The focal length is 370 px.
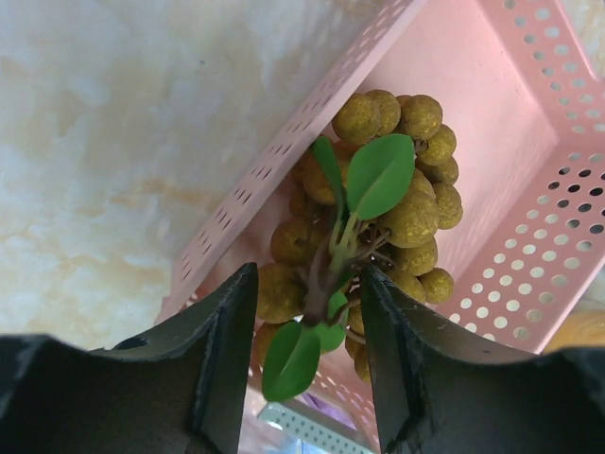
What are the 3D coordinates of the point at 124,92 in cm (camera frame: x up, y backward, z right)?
(7.1, -19.2, -9.6)

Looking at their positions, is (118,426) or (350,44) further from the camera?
(350,44)

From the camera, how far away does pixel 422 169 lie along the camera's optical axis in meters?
0.204

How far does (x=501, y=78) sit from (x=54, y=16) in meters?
0.288

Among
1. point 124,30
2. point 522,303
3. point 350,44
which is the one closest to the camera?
point 124,30

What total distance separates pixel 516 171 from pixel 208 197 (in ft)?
0.814

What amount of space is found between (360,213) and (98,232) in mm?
146

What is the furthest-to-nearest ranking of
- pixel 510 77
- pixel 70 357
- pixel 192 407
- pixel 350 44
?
pixel 510 77, pixel 350 44, pixel 192 407, pixel 70 357

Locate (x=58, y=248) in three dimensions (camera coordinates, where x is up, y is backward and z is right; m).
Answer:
(-0.011, -0.196, -0.134)

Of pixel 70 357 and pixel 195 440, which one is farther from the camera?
pixel 195 440

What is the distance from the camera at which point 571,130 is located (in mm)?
295

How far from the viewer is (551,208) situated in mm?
278

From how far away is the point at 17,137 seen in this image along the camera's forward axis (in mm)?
180

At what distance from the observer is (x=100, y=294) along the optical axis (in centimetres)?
20.8

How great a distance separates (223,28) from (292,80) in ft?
0.154

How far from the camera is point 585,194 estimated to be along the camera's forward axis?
10.43 inches

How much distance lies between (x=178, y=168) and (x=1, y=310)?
0.117m

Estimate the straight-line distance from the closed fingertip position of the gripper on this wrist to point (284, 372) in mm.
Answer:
43

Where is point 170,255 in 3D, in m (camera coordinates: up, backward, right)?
(-0.017, -0.217, -0.080)

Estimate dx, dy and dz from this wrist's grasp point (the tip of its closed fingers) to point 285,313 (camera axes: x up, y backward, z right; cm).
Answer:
(-2.1, -2.4, -1.1)

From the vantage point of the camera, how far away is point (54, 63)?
18.0 centimetres

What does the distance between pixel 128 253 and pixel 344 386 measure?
171mm

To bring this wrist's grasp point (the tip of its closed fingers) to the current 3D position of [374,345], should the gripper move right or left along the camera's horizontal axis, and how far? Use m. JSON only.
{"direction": "right", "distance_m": 0.020}

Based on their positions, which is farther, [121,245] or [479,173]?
[479,173]

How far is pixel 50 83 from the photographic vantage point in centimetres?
18.1

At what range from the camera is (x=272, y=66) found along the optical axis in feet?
0.706

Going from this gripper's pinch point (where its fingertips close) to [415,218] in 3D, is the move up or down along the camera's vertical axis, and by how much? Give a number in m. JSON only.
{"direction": "up", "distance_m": 0.023}
